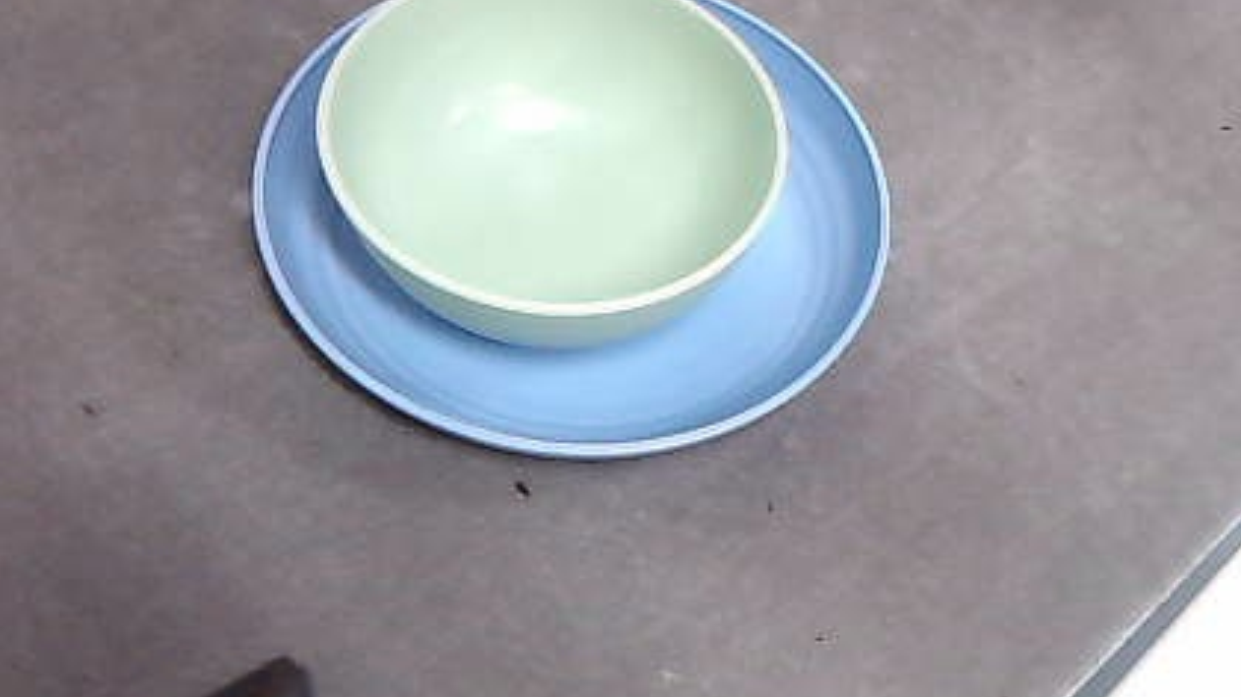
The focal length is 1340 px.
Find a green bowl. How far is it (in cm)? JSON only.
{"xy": [551, 143], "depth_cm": 46.5}
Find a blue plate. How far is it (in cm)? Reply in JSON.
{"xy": [669, 388], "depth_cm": 42.1}
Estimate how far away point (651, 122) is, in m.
0.467
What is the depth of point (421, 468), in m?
0.399
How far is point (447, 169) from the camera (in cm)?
45.7
